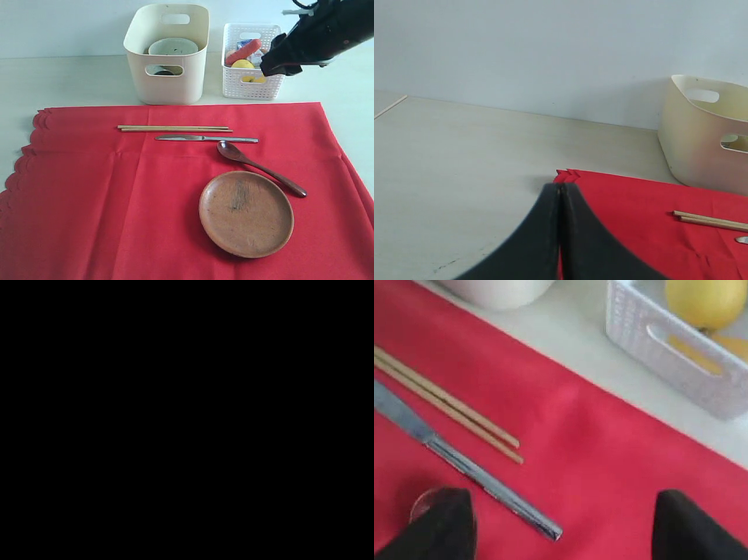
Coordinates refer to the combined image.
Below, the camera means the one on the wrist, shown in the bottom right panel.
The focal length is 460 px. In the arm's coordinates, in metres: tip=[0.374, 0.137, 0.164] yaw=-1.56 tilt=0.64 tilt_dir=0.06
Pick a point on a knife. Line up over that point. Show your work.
Knife: at (444, 450)
Spot straight below the gripper: (567, 525)
Gap right in the image ≈ -0.084 m
Gap up in the image ≈ 0.049 m
Image right, in the arm's axes = (cos(yaw), sin(yaw)) = (cos(-1.56), sin(-1.56)) = (0.011, -1.000)
Image up, in the arm's axes = (-sin(yaw), cos(yaw)) = (1.000, 0.011)
Move = gap right × image right + gap up × image up = -0.084 × (0.011, -1.000) + 0.049 × (1.000, 0.011) = (0.048, 0.085) m
New position = tip + move = (0.374, 0.137) + (0.048, 0.085) = (0.422, 0.222) m
Distance to move = √(0.048² + 0.085²) = 0.098 m
Lined up before moving (within 0.02 m)? 0.098 ≥ 0.02, so no
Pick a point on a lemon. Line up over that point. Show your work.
Lemon: at (707, 284)
Spot straight below the gripper: (567, 525)
Gap right in the image ≈ 0.092 m
Gap up in the image ≈ 0.155 m
Image right, in the arm's axes = (cos(yaw), sin(yaw)) = (cos(-1.56), sin(-1.56)) = (0.011, -1.000)
Image up, in the arm's axes = (-sin(yaw), cos(yaw)) = (1.000, 0.011)
Move = gap right × image right + gap up × image up = 0.092 × (0.011, -1.000) + 0.155 × (1.000, 0.011) = (0.156, -0.090) m
New position = tip + move = (0.374, 0.137) + (0.156, -0.090) = (0.530, 0.047) m
Distance to move = √(0.156² + (-0.090)²) = 0.180 m
Lined up before moving (within 0.02 m)? 0.180 ≥ 0.02, so no
